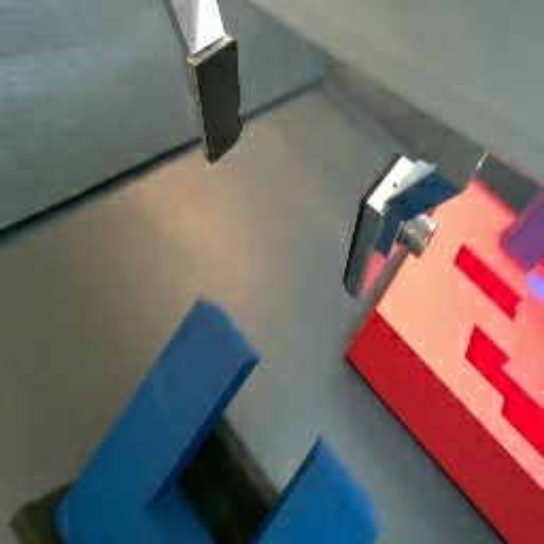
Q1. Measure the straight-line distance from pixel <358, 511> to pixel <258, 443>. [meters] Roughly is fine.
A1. It's about 0.11 meters.

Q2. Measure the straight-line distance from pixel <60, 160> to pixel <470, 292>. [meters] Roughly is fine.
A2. It's about 0.34 meters.

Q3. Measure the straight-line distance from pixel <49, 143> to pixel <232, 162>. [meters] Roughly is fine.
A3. It's about 0.16 meters.

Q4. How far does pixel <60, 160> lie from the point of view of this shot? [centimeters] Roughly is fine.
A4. 26 centimeters or so.

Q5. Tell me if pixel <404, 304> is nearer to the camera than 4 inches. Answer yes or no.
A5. No

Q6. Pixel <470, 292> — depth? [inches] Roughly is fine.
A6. 11 inches, roughly.

